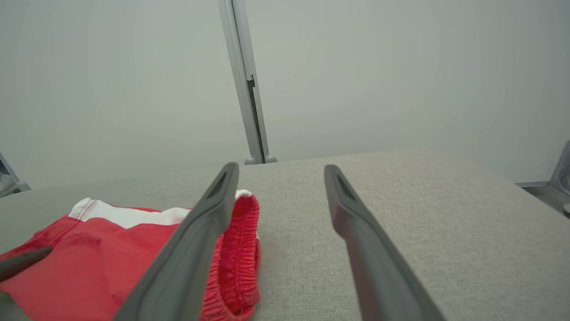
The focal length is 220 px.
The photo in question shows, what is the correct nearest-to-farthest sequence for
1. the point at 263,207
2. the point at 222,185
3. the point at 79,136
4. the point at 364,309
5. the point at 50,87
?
the point at 364,309 → the point at 222,185 → the point at 263,207 → the point at 50,87 → the point at 79,136

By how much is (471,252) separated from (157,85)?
2.515 ft

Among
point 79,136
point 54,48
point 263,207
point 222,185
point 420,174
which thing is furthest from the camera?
point 79,136

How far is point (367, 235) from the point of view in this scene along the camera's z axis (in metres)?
0.070

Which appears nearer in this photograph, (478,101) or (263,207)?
(263,207)

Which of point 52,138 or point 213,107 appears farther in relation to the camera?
point 52,138

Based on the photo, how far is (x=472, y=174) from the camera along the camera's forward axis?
1.038 ft

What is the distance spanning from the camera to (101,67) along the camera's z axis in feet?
2.030

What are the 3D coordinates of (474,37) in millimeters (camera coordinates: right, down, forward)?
(483, -304, 529)

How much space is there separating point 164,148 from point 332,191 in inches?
30.09

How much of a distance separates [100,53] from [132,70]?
0.098 metres

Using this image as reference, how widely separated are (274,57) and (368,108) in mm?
305

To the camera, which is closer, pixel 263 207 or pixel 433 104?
pixel 263 207

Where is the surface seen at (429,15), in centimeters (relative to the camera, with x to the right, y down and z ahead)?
(36.0, -34.9, 51.9)

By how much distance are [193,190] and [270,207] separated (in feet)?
0.487

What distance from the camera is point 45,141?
0.734 metres

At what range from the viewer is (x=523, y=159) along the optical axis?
67.1cm

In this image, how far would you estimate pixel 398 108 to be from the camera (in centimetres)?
63.0

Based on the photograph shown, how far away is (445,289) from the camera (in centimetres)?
17.5

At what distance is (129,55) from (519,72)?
1.076 m

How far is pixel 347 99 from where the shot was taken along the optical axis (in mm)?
629

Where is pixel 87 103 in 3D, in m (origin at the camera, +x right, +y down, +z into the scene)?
(-0.624, -0.172, 0.667)

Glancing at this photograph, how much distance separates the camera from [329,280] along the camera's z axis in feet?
0.635
